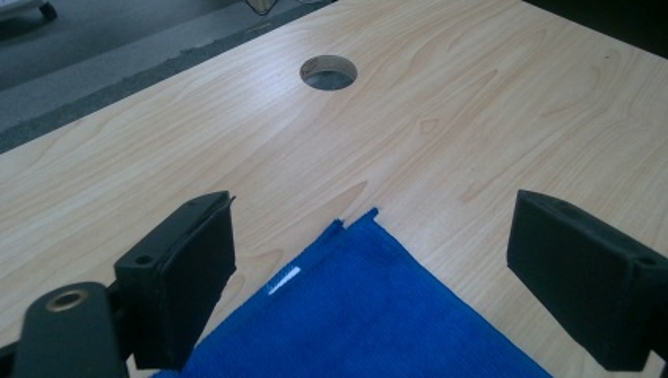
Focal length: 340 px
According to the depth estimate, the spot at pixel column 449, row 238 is 21 cm from the camera.
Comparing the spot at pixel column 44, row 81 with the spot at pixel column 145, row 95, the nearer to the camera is the spot at pixel column 145, row 95.
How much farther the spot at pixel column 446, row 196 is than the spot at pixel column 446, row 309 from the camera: 5 cm.
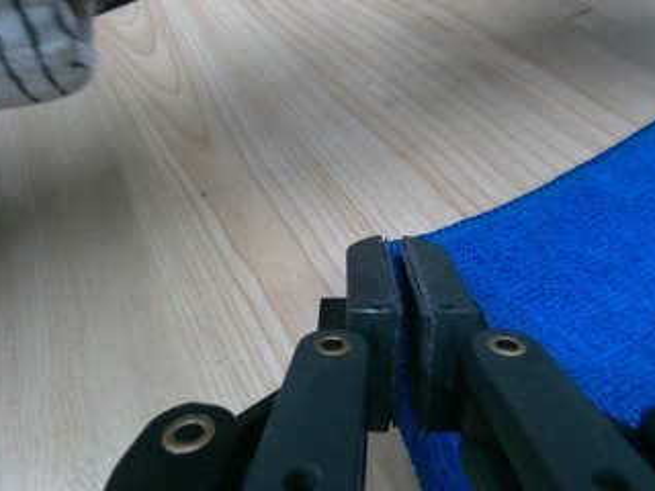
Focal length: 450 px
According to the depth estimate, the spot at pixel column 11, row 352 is 14 cm from the camera.
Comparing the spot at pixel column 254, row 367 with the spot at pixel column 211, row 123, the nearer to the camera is the spot at pixel column 254, row 367.
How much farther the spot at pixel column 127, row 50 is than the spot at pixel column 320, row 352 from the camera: 16 cm.
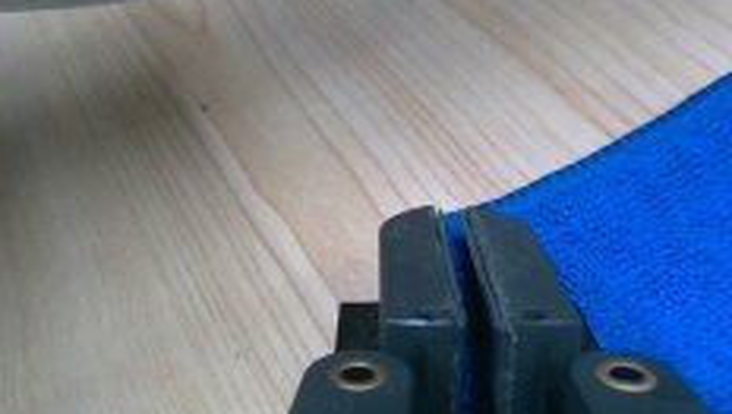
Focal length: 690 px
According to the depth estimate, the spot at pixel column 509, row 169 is 14 cm from the camera.
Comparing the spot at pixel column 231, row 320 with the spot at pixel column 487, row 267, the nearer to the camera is the spot at pixel column 487, row 267.
